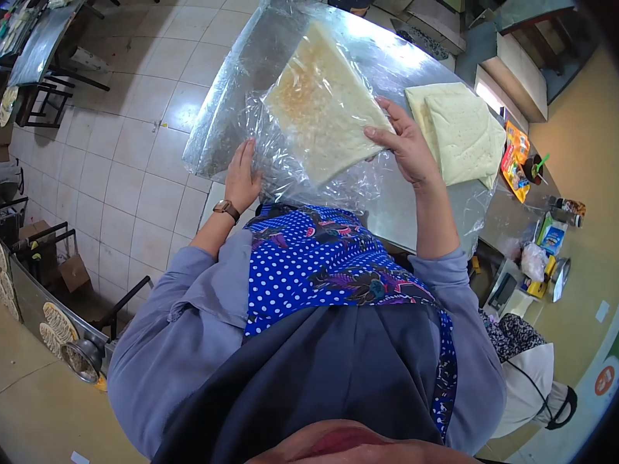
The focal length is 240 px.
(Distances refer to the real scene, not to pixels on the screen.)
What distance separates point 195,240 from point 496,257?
122.2cm

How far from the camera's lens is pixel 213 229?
42.9cm

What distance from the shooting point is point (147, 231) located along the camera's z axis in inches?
51.26

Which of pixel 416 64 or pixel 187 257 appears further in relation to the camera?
pixel 416 64

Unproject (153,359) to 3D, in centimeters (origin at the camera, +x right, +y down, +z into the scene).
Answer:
(-12.7, 10.8, 14.4)

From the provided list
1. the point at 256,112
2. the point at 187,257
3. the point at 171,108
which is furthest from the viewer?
the point at 171,108

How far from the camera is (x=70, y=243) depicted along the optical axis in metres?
1.152

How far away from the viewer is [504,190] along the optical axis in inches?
28.02

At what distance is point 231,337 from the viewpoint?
0.172 meters

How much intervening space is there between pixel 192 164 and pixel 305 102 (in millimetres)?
326

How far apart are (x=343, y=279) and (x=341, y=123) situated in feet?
0.775

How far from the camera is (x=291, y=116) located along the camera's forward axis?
44.4 cm

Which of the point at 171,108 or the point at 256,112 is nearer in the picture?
the point at 256,112

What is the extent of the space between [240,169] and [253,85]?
220mm

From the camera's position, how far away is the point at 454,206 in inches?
25.47

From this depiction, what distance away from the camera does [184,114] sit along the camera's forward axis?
44.58 inches

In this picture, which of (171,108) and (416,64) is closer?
(416,64)

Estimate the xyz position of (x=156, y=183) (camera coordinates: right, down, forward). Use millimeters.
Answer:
(-923, -294, 1200)

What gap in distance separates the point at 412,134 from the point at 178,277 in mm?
414

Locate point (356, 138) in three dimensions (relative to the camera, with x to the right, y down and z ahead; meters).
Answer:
(0.071, -0.137, 0.326)

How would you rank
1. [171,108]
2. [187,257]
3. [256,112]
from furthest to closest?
[171,108] → [256,112] → [187,257]

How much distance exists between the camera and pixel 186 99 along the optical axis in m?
1.118

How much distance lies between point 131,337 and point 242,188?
35.5 centimetres
